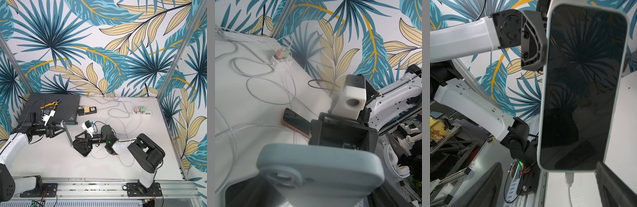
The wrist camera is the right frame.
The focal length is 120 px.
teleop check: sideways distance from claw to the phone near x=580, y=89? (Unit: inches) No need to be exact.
1 in right.
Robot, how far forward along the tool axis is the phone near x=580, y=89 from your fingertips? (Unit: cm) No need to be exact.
About 4 cm.
